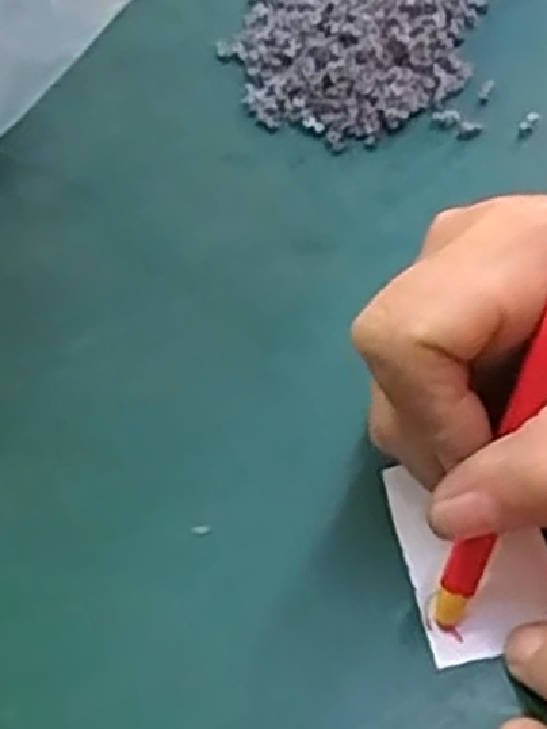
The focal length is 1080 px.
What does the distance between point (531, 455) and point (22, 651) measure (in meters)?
0.13

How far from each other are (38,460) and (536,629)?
0.14 m

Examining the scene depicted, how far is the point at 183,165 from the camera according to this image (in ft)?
1.17

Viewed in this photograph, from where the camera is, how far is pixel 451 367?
0.22 m

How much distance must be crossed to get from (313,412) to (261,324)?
36 millimetres

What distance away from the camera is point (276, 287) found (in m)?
0.32

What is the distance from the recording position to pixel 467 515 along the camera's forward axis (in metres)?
0.23

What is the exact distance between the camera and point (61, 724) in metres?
0.25

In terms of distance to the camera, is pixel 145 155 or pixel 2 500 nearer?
pixel 2 500

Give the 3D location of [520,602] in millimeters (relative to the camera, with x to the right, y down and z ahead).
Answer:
(59, 57, 256)

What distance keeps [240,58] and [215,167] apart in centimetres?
4.8

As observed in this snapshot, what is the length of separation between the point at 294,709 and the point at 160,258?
146 millimetres

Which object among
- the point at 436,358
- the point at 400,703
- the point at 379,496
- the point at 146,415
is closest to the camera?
the point at 436,358

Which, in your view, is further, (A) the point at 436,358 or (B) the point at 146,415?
(B) the point at 146,415

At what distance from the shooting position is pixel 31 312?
32.5 centimetres

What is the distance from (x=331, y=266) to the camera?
32.6 cm

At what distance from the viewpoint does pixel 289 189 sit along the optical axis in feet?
1.13

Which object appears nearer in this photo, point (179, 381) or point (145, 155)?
point (179, 381)

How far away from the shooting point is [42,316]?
32.4cm

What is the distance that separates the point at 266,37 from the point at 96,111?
6.4cm

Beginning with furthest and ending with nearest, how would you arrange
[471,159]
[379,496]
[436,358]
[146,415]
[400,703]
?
[471,159] → [146,415] → [379,496] → [400,703] → [436,358]

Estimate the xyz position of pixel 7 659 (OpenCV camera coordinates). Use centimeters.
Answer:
(-6.2, 6.9, 26.1)

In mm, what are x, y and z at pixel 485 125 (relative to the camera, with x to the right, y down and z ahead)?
(70, -79, 351)
